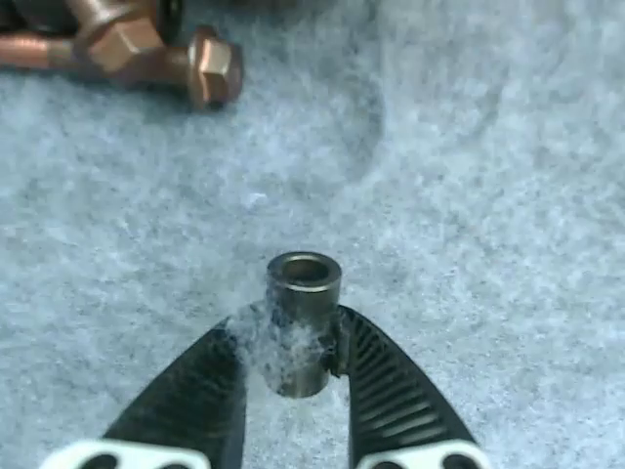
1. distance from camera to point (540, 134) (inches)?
4.7in
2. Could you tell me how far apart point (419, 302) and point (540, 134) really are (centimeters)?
5.9cm
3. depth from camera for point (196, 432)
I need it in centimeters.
8.1cm
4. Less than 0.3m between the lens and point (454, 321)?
yes
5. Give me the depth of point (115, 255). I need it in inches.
5.5in
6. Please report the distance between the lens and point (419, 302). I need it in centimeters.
13.8cm
